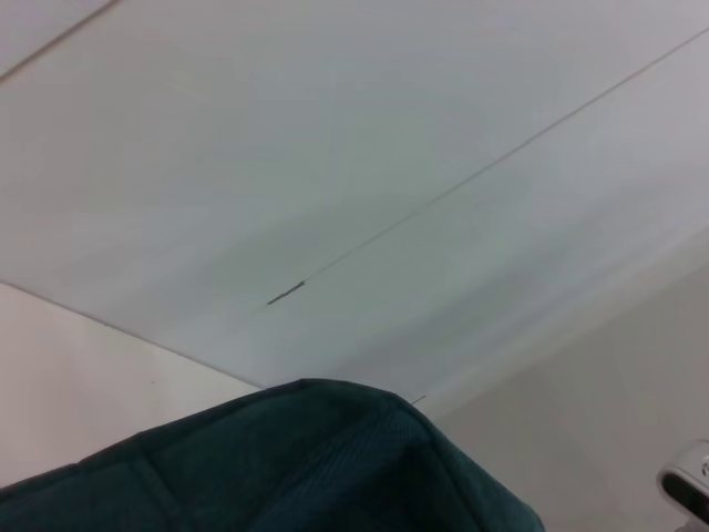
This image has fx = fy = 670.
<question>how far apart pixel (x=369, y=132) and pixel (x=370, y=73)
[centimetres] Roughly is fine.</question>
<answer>Approx. 6 cm</answer>
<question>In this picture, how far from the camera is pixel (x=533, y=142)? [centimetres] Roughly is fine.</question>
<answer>Approx. 63 cm</answer>
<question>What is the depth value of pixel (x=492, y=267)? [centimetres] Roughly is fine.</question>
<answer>Approx. 86 cm</answer>
